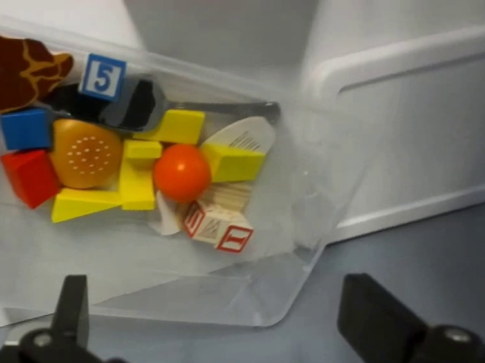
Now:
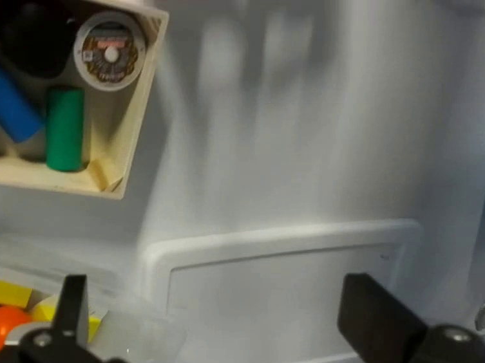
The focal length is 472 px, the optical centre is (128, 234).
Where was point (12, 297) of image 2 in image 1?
[183, 135]
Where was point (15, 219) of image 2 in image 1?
[181, 50]
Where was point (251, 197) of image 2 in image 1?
out of view
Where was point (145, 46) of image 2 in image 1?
out of view
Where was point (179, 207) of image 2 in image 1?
[349, 16]
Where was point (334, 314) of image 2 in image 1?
out of view
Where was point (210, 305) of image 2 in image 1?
[377, 130]
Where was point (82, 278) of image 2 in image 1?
on the gripper
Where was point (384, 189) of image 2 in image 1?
out of view
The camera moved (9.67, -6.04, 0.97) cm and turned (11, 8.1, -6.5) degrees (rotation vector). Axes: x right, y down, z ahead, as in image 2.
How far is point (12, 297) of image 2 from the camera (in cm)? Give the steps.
In image 1: (183, 135)
Lens distortion: small
Corrected for the turn = (183, 135) rotated by (-11, -8.1, 6.5) degrees = (121, 230)
Shift in x = 121 - 12 = 109 px
Pixels from centre = 121 - 128 = -7 px
Depth = (focal length * move right - pixels from centre * move ahead) / shift = (472 * 9.67 - (-7) * 0.97) / 109 = (4564.24 - (-6.79)) / 109 = 4571.03 / 109 = 41.9 cm
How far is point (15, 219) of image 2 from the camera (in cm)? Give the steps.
In image 1: (181, 50)
Lens distortion: small
Corrected for the turn = (181, 50) rotated by (-11, -8.1, 6.5) degrees = (127, 152)
Shift in x = 127 - 15 = 112 px
Pixels from centre = 127 - 128 = -1 px
Depth = (focal length * move right - pixels from centre * move ahead) / shift = (472 * 9.67 - (-1) * 0.97) / 112 = (4564.24 - (-0.97)) / 112 = 4565.21 / 112 = 40.8 cm
